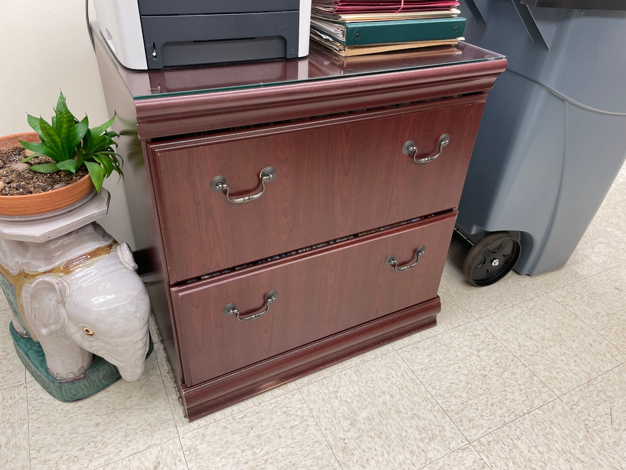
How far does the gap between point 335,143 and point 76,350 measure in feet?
2.43

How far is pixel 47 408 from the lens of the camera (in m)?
1.03

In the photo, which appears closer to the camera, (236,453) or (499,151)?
(236,453)

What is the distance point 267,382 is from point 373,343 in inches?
12.6

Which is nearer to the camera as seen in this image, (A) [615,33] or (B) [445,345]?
(A) [615,33]

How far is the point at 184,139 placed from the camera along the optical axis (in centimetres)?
68

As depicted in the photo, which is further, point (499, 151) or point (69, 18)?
point (499, 151)

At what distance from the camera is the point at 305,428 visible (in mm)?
1028

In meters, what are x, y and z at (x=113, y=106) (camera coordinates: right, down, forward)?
(-0.43, -0.28, 0.95)

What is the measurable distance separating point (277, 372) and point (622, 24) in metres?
1.14

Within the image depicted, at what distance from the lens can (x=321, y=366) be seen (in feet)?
3.80

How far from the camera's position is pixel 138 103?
606 millimetres

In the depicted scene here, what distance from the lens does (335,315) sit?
1093mm

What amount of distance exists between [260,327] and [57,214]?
467 mm

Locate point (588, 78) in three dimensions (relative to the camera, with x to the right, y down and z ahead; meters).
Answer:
(0.67, -0.38, 1.06)

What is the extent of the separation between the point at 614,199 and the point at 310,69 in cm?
182

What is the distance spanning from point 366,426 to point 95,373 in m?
0.65

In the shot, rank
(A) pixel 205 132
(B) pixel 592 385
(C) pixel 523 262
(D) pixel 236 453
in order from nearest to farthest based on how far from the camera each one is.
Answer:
(A) pixel 205 132, (D) pixel 236 453, (B) pixel 592 385, (C) pixel 523 262

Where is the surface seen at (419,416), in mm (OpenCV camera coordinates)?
(260, 442, 1068)

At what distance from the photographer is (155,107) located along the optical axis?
2.02 feet

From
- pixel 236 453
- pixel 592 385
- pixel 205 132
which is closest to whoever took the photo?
pixel 205 132

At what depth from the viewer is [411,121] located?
861 mm

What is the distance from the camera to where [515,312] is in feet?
4.52
